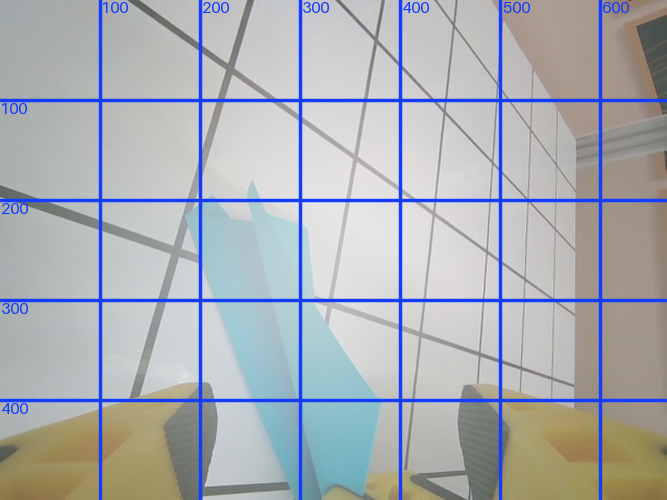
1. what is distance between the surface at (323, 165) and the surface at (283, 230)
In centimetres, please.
5.4
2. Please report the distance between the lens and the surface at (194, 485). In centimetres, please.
8.3
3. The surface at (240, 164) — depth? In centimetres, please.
21.2
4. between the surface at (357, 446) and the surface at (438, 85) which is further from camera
surface at (438, 85)
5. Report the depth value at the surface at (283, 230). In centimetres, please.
22.8
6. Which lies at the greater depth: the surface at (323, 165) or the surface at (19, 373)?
surface at (323, 165)
